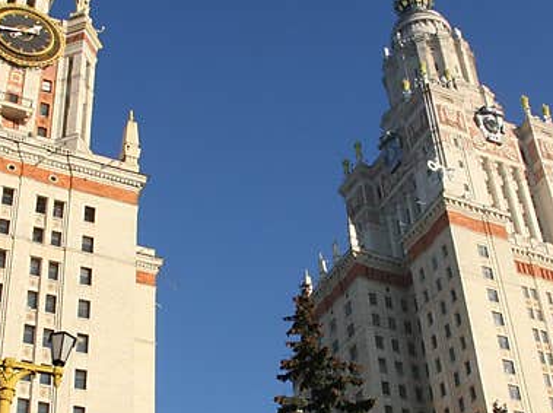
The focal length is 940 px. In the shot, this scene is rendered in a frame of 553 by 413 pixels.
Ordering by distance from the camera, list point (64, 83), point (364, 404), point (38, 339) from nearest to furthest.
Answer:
point (364, 404) < point (38, 339) < point (64, 83)

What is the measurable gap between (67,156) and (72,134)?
19.2ft

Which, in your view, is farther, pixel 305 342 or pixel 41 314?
pixel 41 314

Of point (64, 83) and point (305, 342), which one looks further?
point (64, 83)

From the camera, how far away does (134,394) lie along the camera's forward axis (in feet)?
210

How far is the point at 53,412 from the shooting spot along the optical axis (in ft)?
181

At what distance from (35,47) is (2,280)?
2731 centimetres

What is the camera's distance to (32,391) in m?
56.0

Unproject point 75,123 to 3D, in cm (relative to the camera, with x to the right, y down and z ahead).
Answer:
(-1587, -647, 7567)

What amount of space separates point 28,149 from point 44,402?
2052 centimetres

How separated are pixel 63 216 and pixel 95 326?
924 centimetres

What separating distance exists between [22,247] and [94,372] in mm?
10327

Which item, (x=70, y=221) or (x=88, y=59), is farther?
(x=88, y=59)

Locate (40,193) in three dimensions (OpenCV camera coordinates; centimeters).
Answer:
(-1648, -85, 6659)

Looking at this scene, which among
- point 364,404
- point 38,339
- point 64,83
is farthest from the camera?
point 64,83

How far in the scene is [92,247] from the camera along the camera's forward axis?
6496cm

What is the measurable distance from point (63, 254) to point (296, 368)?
33705mm

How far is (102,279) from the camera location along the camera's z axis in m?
63.5

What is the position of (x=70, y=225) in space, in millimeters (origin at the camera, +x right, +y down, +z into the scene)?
(-14141, 1365, 65427)

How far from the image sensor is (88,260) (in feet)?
210

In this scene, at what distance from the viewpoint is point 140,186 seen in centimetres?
7063

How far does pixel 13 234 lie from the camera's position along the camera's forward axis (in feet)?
207

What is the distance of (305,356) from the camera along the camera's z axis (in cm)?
3333
